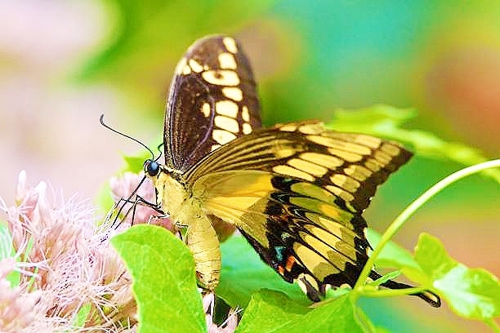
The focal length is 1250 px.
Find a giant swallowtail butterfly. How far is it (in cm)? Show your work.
Location: (265, 175)
Edges: (169, 95), (436, 305)
Size in the image = √((436 − 169)² + (305 − 95)²) = 340 px
Actual size ≈ 8.9 cm
Depth = focal length × actual size ÷ size in the image = 1250 × 8.9 ÷ 340 = 32.7 cm
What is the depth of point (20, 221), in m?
0.306
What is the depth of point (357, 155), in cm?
31.6
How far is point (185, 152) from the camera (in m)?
0.359
